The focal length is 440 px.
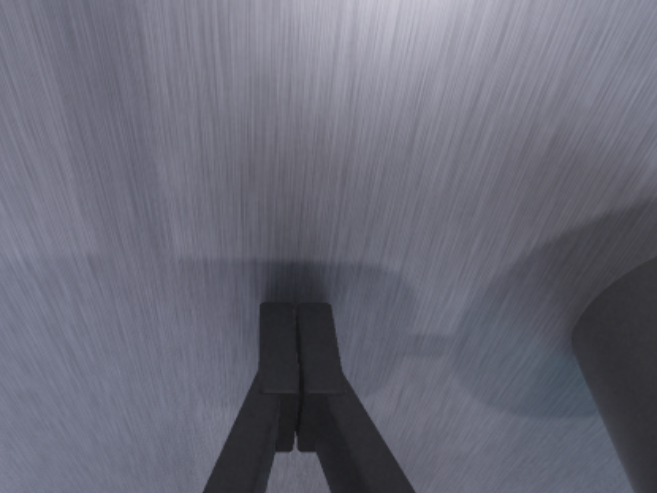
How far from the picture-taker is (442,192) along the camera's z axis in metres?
0.100

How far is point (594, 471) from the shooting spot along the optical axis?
19.2cm

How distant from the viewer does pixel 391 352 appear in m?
0.134

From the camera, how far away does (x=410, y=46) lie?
81 mm

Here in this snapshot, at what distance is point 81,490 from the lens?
0.182m

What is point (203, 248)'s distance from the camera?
10.3 centimetres

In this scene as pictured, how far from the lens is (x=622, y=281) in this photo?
0.120m

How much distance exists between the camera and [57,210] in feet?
0.304

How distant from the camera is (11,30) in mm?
70

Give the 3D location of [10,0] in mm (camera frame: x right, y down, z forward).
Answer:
(-52, -41, 68)
